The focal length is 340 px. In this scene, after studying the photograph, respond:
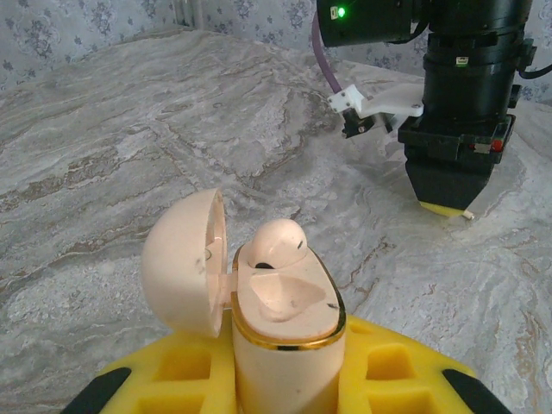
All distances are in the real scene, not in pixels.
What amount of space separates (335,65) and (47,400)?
1.756ft

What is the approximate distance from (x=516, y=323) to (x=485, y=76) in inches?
6.64

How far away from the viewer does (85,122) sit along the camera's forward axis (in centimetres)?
39.5

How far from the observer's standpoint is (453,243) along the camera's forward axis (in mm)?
284

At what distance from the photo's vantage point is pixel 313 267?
0.240 ft

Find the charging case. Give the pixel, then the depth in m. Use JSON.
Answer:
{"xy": [289, 302], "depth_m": 0.065}

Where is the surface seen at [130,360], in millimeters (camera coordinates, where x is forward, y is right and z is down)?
(64, -27, 29)

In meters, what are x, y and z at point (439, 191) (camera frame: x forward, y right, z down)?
(0.244, 0.120, -0.011)

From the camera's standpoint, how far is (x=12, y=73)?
1.515 ft

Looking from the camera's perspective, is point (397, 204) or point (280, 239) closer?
point (280, 239)

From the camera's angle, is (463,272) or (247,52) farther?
(247,52)

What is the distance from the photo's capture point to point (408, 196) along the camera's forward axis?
32.4 cm

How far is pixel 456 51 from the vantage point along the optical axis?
19.7cm

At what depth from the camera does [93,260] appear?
0.258 m

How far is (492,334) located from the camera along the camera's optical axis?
22.8 cm

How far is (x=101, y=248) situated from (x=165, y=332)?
0.094m

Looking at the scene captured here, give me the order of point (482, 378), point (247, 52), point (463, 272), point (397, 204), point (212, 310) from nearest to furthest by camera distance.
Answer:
point (212, 310) < point (482, 378) < point (463, 272) < point (397, 204) < point (247, 52)

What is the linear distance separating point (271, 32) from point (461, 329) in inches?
23.16
